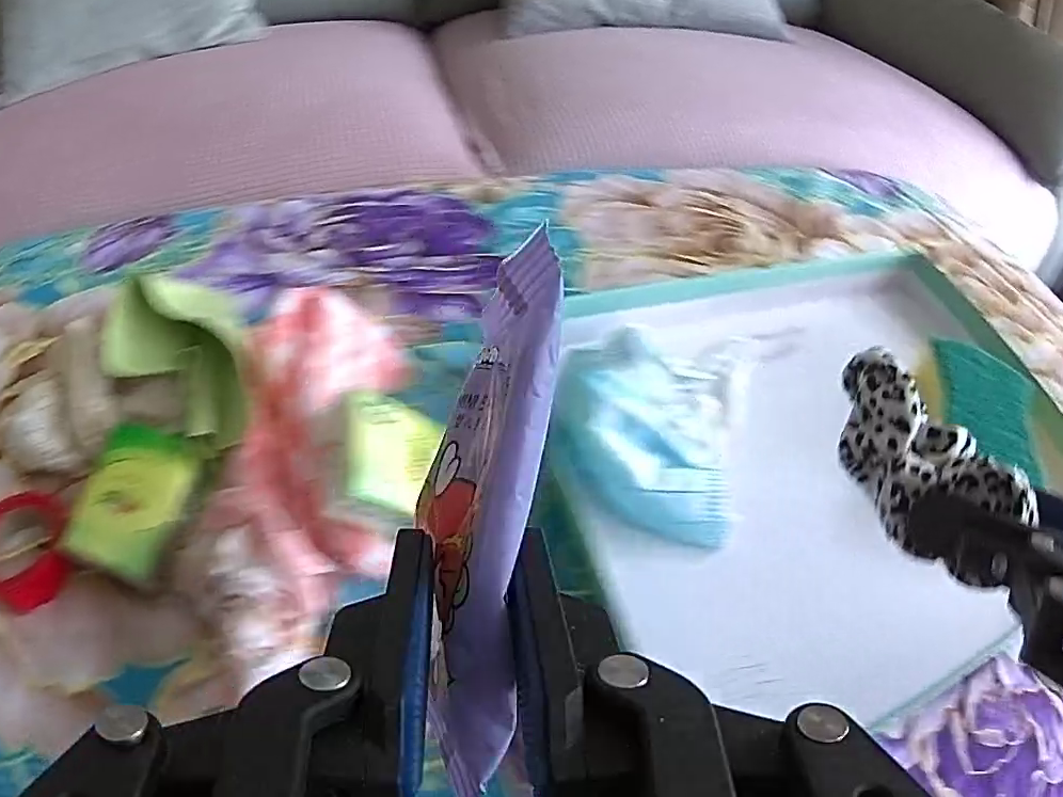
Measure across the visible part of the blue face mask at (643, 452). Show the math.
Real size ≈ 7.5 cm
Edge pixels: (629, 525), (664, 351)
Size in the image = sqrt((664 - 629)^2 + (525 - 351)^2) = 177 px
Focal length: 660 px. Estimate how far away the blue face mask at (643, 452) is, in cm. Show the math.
Depth = focal length * real size / size in the image = 660 * 7.5 / 177 = 28.0 cm
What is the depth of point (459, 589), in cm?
10.1
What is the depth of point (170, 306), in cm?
26.7
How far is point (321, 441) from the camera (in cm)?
23.7
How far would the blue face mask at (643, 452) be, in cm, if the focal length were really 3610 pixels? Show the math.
Depth = focal length * real size / size in the image = 3610 * 7.5 / 177 = 153.0 cm
